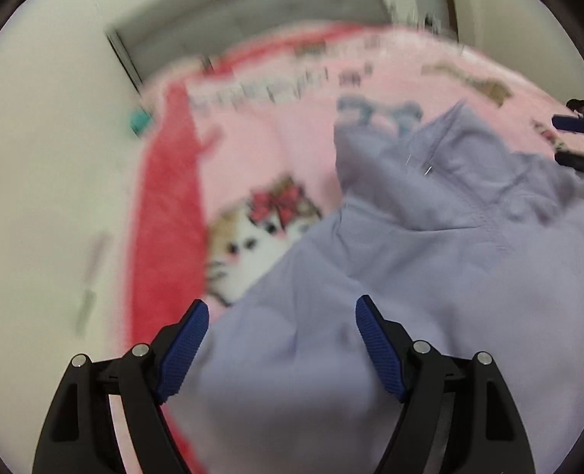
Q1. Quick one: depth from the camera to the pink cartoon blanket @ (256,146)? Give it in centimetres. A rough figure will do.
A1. around 30 centimetres

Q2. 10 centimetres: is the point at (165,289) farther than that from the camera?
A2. yes

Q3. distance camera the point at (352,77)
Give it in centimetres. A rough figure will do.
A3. around 38 centimetres

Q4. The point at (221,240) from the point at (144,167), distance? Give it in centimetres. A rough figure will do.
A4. around 28 centimetres

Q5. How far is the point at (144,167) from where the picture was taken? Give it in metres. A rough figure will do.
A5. around 0.36 metres

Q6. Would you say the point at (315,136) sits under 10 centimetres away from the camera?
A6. no

